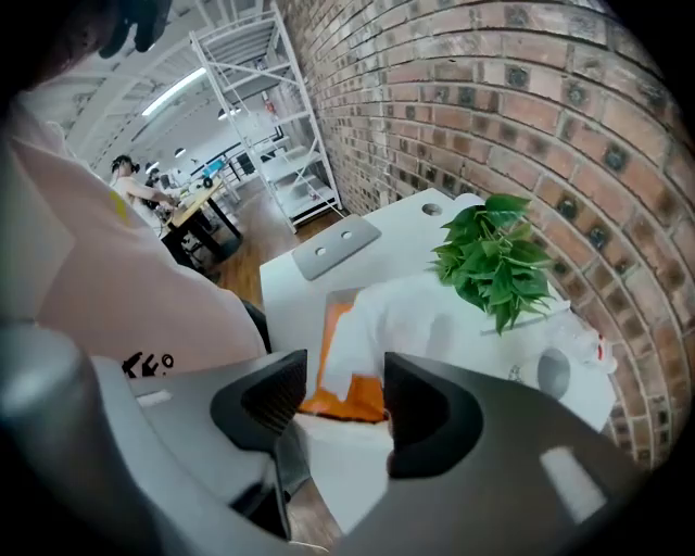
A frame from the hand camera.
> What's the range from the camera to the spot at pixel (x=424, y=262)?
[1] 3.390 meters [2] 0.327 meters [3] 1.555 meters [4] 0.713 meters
2
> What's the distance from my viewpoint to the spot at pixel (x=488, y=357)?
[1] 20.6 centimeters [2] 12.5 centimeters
1
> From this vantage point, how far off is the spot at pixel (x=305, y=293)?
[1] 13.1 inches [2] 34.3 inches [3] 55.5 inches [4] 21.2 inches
1
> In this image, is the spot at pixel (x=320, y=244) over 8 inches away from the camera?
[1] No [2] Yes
2
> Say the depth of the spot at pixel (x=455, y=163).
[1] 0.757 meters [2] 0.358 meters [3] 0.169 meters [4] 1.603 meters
2
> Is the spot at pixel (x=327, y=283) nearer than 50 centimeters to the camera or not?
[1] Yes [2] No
1
